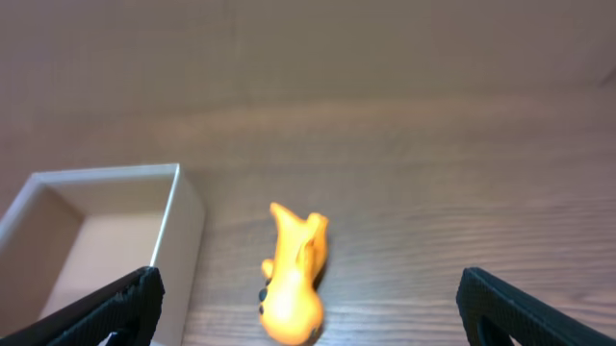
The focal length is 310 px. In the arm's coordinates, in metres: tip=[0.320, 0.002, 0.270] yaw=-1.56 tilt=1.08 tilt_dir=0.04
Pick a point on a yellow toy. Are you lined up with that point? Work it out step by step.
Yellow toy: pixel (292, 306)
Spot straight below the gripper: below the picture
Error right in the picture ~ -0.027 m
Error up in the picture ~ 0.050 m
Picture right, in the arm's axes = (cos(yaw), sin(yaw)) = (cos(-1.56), sin(-1.56)) = (0.011, -1.000)
Picture up, in the arm's axes = (-sin(yaw), cos(yaw)) = (1.000, 0.011)
Move = error right * picture right + error up * picture up = -0.027 * (0.011, -1.000) + 0.050 * (1.000, 0.011) = (0.050, 0.028) m
Target = tip + move = (0.320, 0.002) + (0.050, 0.028) = (0.370, 0.030) m
Length of the move = sqrt(0.050**2 + 0.028**2) = 0.057 m
Lined up (within 0.02 m)? 0.057 >= 0.02, so no
